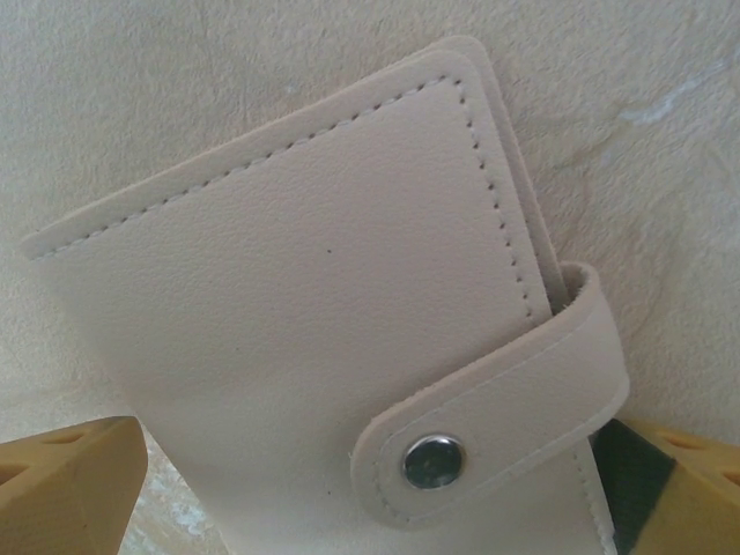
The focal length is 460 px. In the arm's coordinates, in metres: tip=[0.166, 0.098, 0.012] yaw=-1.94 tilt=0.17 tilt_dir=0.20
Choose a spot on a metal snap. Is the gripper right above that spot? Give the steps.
Metal snap: pixel (435, 459)
Where the gripper would land: (370, 438)
Offset right in the image ≈ 0.012 m
Offset up in the image ≈ 0.011 m, after correcting for the viewing angle (in raw pixels, the point is below the landing spot)
Image right, in the arm's axes = (cos(yaw), sin(yaw)) = (cos(-1.94), sin(-1.94)) = (-0.361, -0.933)
Image up, in the arm's axes = (-sin(yaw), cos(yaw)) = (0.933, -0.361)
Move = offset right × image right + offset up × image up = 0.012 × (-0.361, -0.933) + 0.011 × (0.933, -0.361) = (0.006, -0.015) m
New position = tip + move = (0.166, 0.098) + (0.006, -0.015) = (0.172, 0.083) m
Distance to move = √(0.006² + (-0.015)²) = 0.016 m
Lined up (within 0.02 m)? 0.016 < 0.02, so yes
